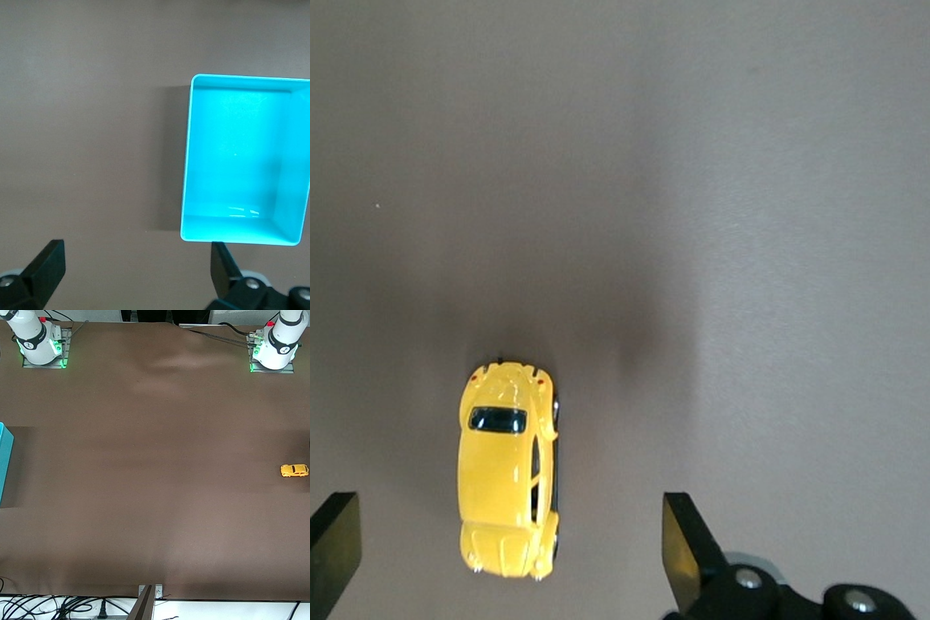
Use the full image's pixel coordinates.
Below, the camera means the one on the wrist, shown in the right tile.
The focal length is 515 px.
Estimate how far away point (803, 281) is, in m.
0.22
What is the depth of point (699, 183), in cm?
21.9
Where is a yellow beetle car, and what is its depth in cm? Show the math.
Position in the image: (510, 469)
Edge pixels: (508, 361), (508, 576)
Size in the image = 576 - 361 = 215 px
Physical size: about 9.1 cm
Depth = focal length * physical size / size in the image = 515 * 9.1 / 215 = 21.8 cm
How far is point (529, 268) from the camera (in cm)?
23.9
